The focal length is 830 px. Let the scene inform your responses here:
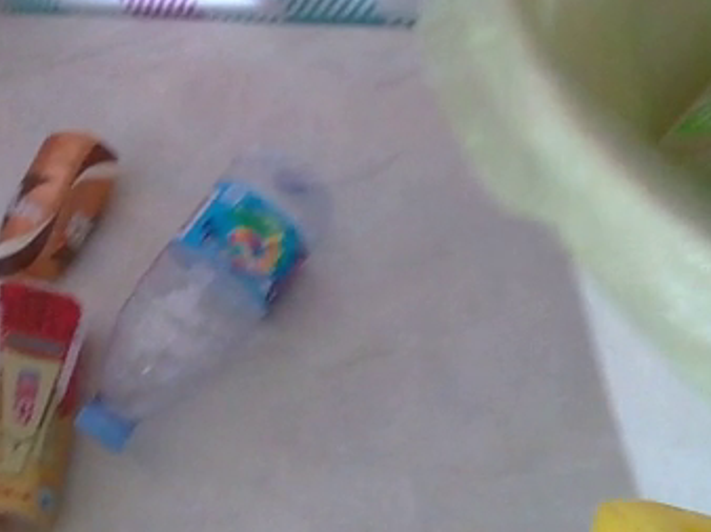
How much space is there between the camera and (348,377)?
46.8cm

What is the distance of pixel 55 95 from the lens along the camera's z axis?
0.70m

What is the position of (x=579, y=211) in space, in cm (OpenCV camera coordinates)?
(3.6, -0.9, 14.0)

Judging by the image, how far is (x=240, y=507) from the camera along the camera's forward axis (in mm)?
442

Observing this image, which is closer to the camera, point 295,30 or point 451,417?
point 451,417

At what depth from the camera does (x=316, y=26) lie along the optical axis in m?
0.65

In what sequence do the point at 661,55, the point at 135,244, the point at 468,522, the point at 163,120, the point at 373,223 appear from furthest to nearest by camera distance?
the point at 163,120 → the point at 135,244 → the point at 373,223 → the point at 468,522 → the point at 661,55

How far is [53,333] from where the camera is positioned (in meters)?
0.48

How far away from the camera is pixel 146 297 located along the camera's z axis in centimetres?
46.3

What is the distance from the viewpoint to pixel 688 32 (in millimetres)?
285

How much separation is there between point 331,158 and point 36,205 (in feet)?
0.67

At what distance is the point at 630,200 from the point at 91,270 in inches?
19.51

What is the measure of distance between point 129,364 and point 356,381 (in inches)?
5.00

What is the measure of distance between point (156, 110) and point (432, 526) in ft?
1.30

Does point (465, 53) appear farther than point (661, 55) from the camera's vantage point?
No

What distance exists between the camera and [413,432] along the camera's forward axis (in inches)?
17.34

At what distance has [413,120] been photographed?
0.56m

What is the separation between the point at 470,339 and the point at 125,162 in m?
0.31

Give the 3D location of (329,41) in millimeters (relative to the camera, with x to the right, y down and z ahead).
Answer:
(-21, -173, 632)

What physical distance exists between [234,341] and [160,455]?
7.8 centimetres

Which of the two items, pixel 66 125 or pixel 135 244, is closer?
pixel 135 244

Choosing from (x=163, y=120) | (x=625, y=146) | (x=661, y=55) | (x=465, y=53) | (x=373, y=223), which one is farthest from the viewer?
(x=163, y=120)

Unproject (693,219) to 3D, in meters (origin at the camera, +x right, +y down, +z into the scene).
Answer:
(0.048, -0.007, 0.127)
